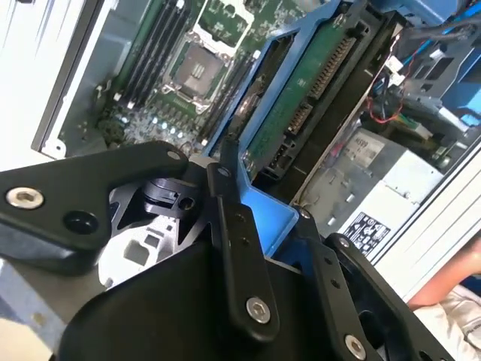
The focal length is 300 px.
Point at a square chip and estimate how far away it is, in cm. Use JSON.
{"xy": [199, 68], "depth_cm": 42.6}
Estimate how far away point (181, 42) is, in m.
0.413
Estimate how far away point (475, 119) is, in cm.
32.7
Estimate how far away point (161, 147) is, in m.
0.112
